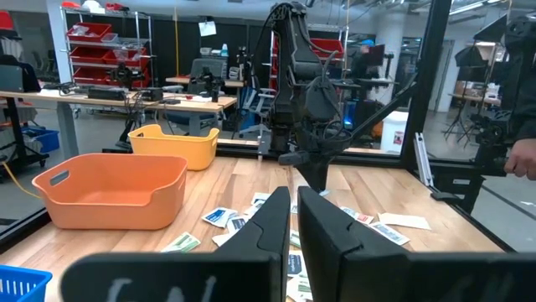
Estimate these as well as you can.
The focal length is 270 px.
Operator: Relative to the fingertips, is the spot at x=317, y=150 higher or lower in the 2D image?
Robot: higher
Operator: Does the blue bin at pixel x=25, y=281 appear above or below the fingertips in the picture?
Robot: below
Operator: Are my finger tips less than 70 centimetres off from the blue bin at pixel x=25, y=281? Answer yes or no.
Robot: yes
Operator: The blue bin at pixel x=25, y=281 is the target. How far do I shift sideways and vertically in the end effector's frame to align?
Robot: 24.1 centimetres to the left, 14.4 centimetres down
